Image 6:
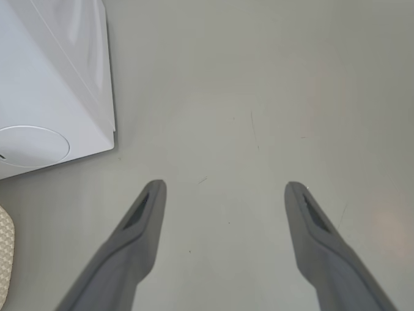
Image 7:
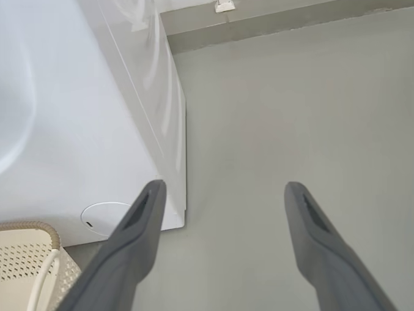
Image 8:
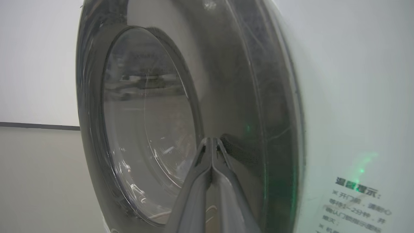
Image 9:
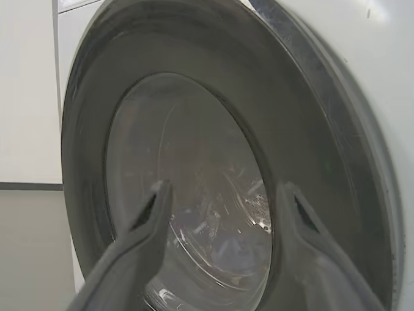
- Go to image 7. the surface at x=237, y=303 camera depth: 43.5 cm
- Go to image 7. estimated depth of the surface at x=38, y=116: 35.5 cm
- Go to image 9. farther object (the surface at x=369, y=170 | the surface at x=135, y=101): the surface at x=135, y=101
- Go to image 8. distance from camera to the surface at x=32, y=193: 63.0 cm
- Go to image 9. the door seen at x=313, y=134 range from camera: 18.7 cm
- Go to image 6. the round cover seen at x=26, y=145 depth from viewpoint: 43.9 cm
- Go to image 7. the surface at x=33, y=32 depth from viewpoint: 28.5 cm
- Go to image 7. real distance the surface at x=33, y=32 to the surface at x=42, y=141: 14.4 cm
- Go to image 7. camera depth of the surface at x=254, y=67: 90.1 cm
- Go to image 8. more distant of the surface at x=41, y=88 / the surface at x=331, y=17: the surface at x=41, y=88
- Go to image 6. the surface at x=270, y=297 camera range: 35.9 cm
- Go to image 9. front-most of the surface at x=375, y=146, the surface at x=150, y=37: the surface at x=375, y=146
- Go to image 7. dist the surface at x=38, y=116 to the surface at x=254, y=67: 68.2 cm
